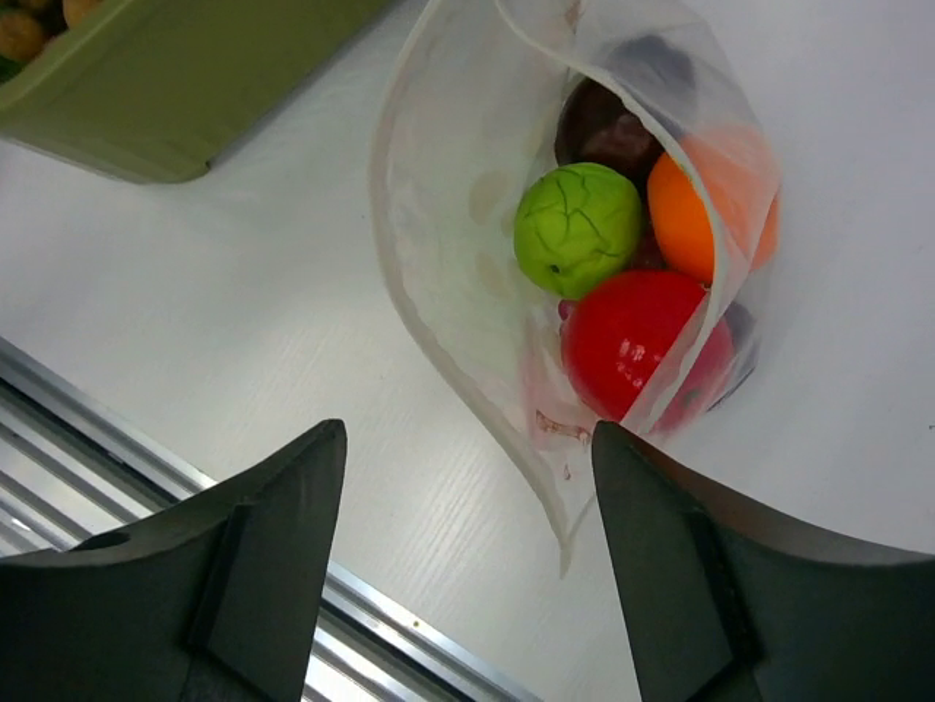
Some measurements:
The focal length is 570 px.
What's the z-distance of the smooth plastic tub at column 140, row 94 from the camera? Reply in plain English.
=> Around 0.287 metres.
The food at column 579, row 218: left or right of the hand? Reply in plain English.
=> That's right.
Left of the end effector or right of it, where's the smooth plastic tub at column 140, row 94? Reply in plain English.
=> From what I can see, left.
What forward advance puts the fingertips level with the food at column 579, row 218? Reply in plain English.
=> Roughly 0.161 metres ahead of the tips.
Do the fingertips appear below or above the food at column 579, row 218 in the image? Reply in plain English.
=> The fingertips appear below the food at column 579, row 218 in the image.
